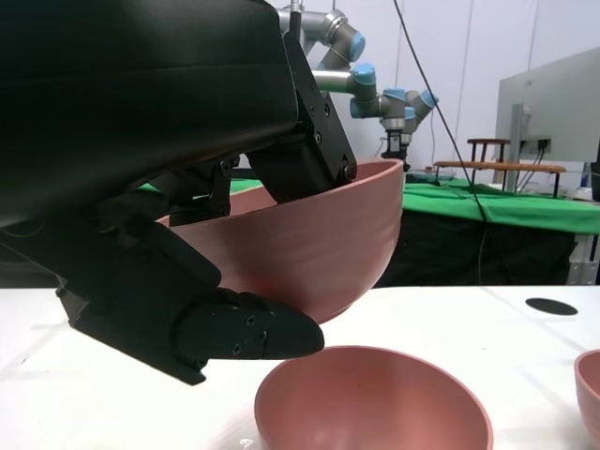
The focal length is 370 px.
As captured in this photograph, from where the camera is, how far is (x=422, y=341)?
1.258ft

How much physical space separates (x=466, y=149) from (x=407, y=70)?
567mm

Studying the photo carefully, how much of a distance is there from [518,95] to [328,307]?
1721mm

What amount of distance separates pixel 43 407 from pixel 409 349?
12.02 inches

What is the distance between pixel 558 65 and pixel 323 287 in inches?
63.27

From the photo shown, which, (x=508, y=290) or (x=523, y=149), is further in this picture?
(x=523, y=149)

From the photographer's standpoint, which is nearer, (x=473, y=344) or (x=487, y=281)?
(x=473, y=344)

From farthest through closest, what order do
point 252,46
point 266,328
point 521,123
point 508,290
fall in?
point 521,123
point 508,290
point 266,328
point 252,46

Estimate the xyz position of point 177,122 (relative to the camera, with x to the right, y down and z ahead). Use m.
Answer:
(-0.023, -0.019, 0.067)

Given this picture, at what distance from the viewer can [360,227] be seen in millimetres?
130

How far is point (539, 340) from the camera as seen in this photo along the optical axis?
1.283ft

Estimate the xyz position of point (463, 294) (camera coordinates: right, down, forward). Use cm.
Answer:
(22.5, 9.9, 52.6)

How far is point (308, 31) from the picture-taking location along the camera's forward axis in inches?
66.86

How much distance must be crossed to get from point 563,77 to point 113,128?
5.355 ft

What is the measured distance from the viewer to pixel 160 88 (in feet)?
0.211

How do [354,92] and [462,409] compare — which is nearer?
[462,409]

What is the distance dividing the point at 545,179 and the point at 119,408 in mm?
1573

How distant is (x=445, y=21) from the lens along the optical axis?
203.2 centimetres

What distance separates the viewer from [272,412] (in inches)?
7.89

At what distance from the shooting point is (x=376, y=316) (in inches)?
17.47

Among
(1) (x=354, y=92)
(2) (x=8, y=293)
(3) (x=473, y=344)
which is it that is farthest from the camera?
(1) (x=354, y=92)

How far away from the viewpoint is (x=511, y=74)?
209.9 centimetres

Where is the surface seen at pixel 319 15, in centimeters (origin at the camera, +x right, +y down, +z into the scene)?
(6.4, -95.4, 167.8)
